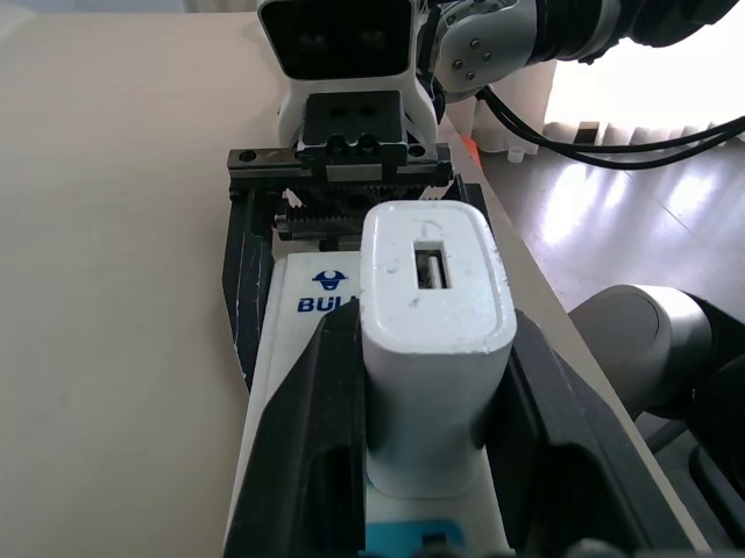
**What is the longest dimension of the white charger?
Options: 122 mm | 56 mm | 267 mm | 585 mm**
56 mm

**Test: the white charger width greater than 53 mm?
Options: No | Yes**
No

